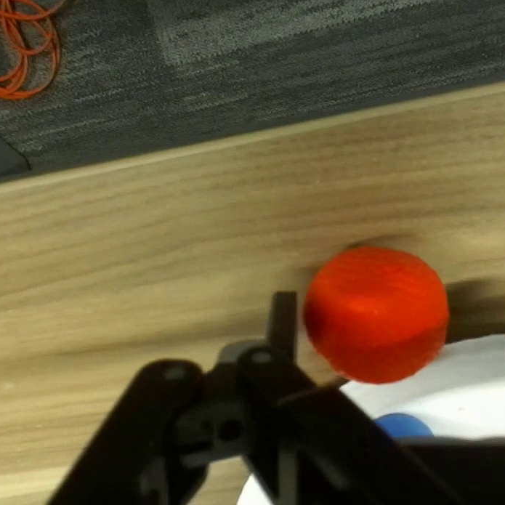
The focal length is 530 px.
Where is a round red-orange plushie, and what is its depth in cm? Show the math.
Pixel: (376, 314)
Edges: (371, 383), (380, 245)
Size in pixels = sqrt((380 - 371)^2 + (383 - 245)^2) = 138 px
Actual size: about 4.2 cm
Distance from the camera = focal length * actual size / size in pixels = 530 * 4.2 / 138 = 16.1 cm
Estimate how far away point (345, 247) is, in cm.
18.6
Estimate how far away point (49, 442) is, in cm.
21.9
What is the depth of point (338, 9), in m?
1.202
